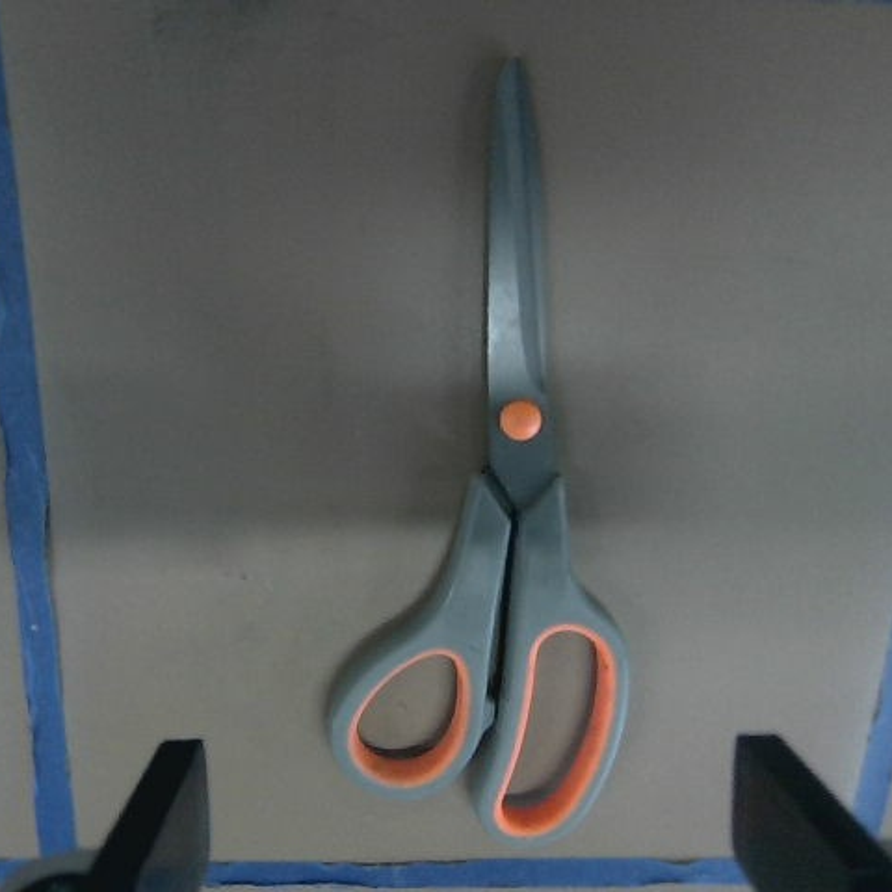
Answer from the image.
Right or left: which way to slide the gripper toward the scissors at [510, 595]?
right
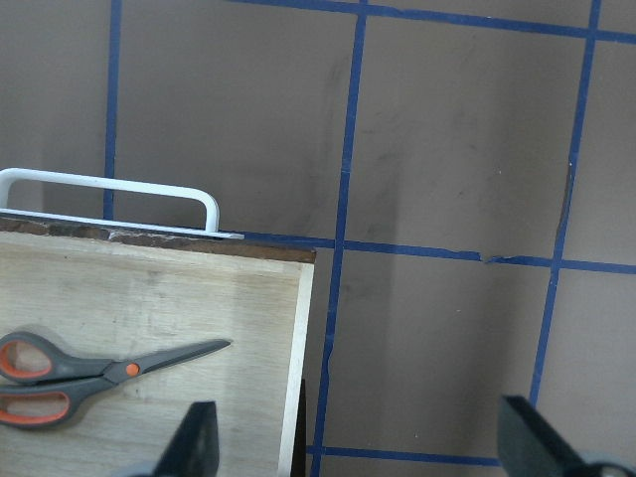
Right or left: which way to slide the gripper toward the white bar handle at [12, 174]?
left
